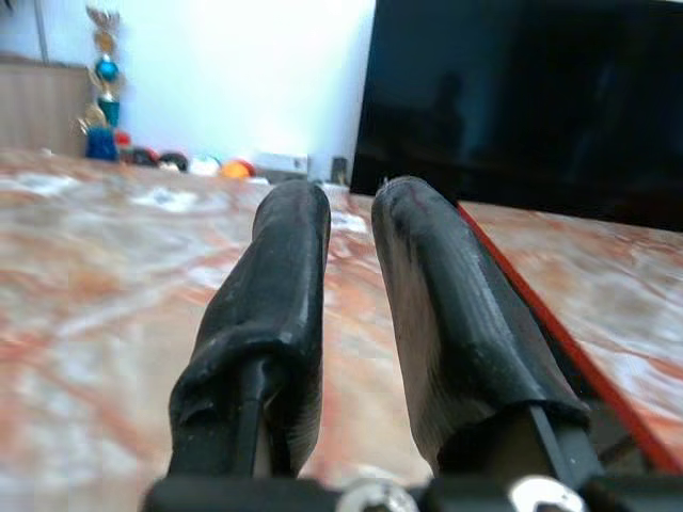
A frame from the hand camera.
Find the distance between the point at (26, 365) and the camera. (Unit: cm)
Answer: 32.5 centimeters
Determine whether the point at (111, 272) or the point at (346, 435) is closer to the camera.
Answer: the point at (346, 435)
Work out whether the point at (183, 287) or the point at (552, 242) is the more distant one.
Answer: the point at (552, 242)
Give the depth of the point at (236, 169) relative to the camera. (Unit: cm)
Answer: 134.2 centimeters
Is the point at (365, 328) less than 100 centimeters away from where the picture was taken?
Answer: yes
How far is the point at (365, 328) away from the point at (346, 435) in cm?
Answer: 14.9 centimeters
